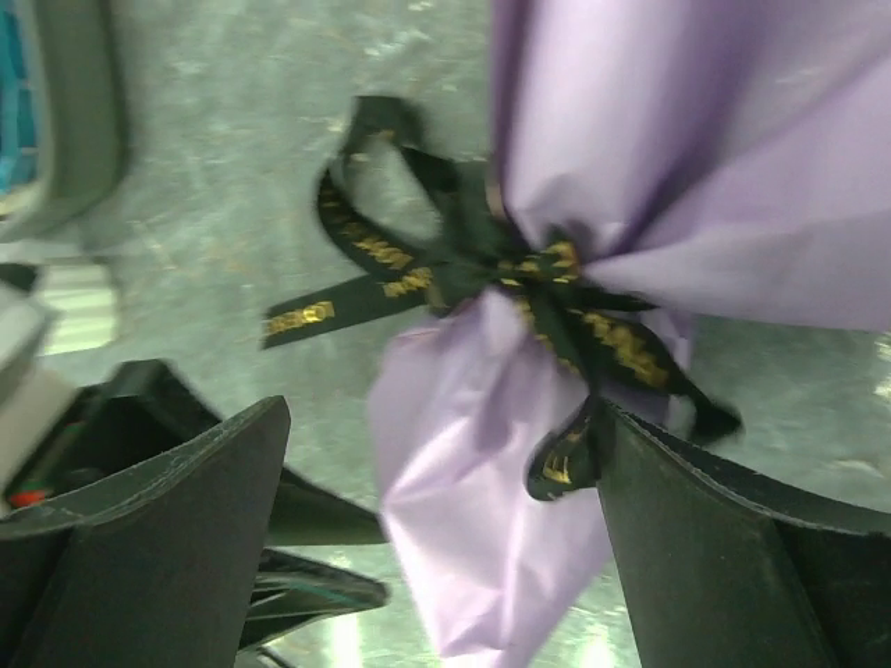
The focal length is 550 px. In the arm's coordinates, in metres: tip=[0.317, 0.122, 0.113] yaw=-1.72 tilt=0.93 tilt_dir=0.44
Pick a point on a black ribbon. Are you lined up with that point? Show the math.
Black ribbon: pixel (478, 253)
Spot straight below the gripper: (511, 383)
Offset right in the image: about -0.001 m
Offset up in the image: about 0.043 m
Image right, in the arm's axes = (cos(yaw), sin(yaw)) = (cos(-1.72), sin(-1.72)) = (-0.149, -0.989)
Image up, in the arm's axes = (-sin(yaw), cos(yaw)) = (0.989, -0.149)
Move = offset right * image right + offset up * image up = -0.001 * (-0.149, -0.989) + 0.043 * (0.989, -0.149) = (0.043, -0.005) m
New position = tip + move = (0.317, 0.122) + (0.043, -0.005) = (0.360, 0.117) m
Length of the move = sqrt(0.043^2 + (-0.005)^2) = 0.043 m
Lined up (within 0.02 m)? 0.043 >= 0.02, so no
